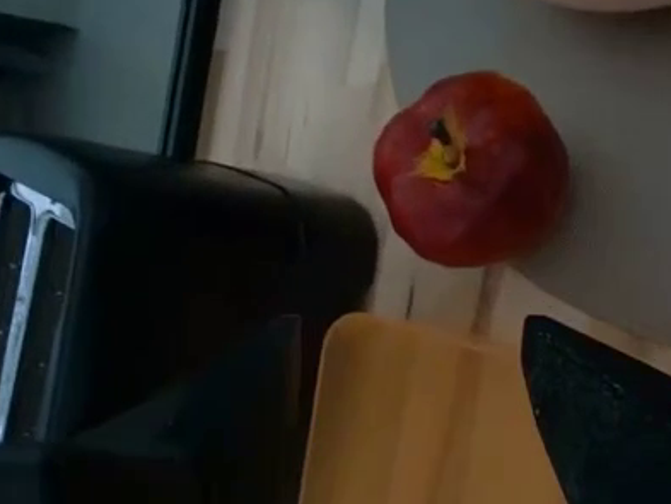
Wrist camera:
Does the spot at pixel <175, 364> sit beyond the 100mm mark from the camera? Yes
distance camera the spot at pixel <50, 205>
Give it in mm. 218mm
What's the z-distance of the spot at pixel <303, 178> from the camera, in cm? 34.8cm
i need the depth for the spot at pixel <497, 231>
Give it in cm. 19.7cm
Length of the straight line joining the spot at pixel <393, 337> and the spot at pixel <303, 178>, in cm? 12.0cm
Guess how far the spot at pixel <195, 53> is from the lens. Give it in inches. 16.4in
